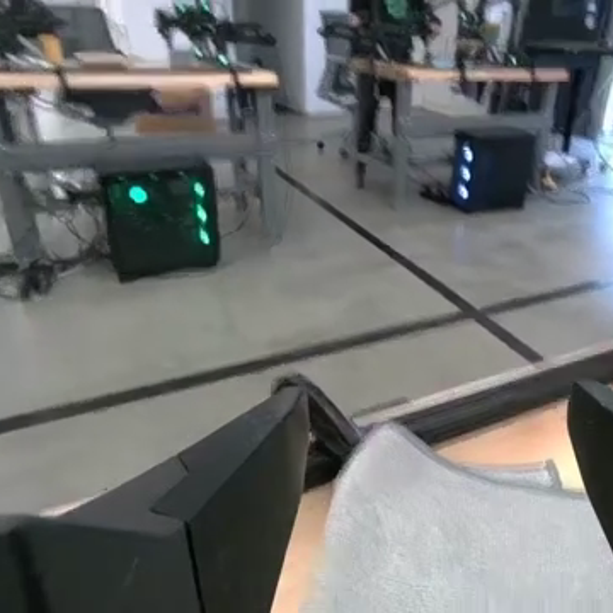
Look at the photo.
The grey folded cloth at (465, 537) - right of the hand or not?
yes
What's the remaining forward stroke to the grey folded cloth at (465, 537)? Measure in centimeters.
12.2
